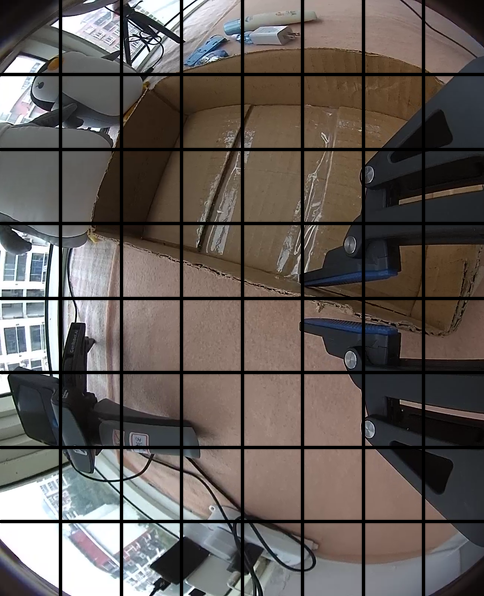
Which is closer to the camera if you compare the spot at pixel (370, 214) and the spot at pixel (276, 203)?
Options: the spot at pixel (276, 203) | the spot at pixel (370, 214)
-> the spot at pixel (370, 214)
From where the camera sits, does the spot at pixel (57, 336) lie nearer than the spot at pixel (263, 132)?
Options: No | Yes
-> No
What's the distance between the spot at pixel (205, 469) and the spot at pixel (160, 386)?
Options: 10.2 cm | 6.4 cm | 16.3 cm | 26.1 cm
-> 10.2 cm
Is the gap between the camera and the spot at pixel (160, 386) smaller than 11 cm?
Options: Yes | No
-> No
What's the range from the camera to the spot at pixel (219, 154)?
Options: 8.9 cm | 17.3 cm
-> 17.3 cm
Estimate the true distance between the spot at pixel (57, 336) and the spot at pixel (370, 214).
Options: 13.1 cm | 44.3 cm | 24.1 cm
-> 44.3 cm
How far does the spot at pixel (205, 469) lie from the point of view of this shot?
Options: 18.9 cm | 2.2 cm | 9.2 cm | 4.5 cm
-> 18.9 cm
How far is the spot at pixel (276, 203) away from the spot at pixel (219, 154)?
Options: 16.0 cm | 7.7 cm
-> 7.7 cm
